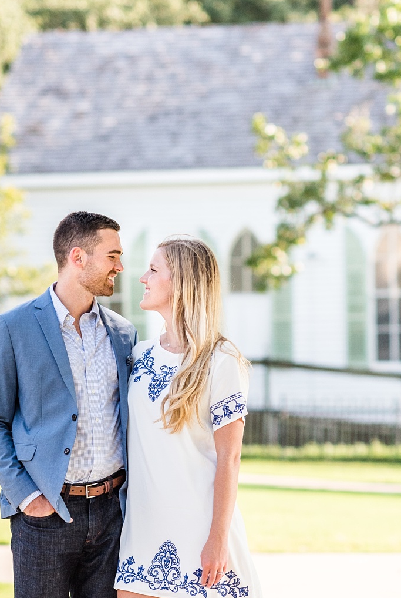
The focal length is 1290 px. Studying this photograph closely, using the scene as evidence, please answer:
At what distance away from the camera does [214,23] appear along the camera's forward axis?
43330mm

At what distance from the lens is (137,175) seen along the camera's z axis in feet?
94.1

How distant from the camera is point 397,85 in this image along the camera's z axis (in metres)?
20.9

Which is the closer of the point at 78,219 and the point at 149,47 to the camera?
the point at 78,219

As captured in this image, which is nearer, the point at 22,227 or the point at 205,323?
the point at 205,323

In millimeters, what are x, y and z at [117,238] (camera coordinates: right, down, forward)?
(-303, -221, 4718)

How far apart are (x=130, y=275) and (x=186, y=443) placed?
24.6 m

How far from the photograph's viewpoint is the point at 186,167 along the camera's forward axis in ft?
94.1

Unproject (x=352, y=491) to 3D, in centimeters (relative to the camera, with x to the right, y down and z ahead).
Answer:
(217, 275, 1827)

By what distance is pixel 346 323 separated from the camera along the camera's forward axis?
28.6m

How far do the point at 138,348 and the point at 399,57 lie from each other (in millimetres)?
14907

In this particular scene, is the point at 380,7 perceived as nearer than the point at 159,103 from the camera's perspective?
Yes

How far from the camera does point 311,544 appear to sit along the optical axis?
12694 mm

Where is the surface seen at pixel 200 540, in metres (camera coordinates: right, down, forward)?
(0.00, 0.84, 4.45)

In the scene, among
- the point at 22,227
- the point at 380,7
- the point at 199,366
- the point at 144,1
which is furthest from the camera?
the point at 144,1

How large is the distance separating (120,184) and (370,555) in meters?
17.9

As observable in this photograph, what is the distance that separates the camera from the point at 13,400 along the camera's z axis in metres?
4.60

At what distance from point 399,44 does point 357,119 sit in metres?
3.24

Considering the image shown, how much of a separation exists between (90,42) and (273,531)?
20.5m

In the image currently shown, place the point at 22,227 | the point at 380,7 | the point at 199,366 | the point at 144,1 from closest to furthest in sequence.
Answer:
the point at 199,366 → the point at 380,7 → the point at 22,227 → the point at 144,1

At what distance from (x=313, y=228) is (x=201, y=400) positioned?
2432cm

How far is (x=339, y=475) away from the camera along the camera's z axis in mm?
21230

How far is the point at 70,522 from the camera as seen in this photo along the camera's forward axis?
14.7ft
